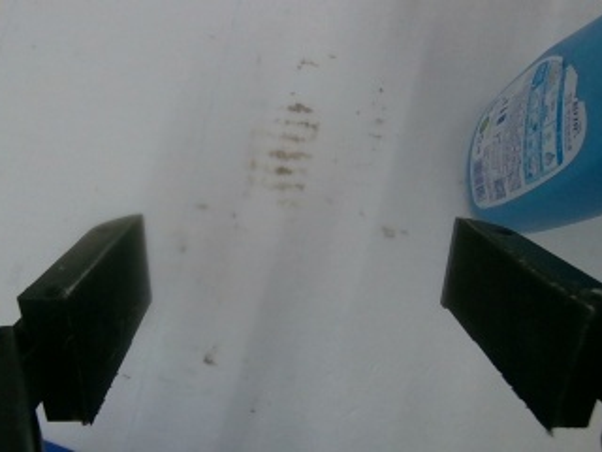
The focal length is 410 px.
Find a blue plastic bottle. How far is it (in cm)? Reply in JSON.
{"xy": [561, 151], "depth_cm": 16.8}
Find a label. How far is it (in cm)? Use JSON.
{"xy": [531, 127], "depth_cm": 19.1}
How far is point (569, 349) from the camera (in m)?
0.07
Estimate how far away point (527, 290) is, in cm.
7.4
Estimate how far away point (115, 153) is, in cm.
29.6
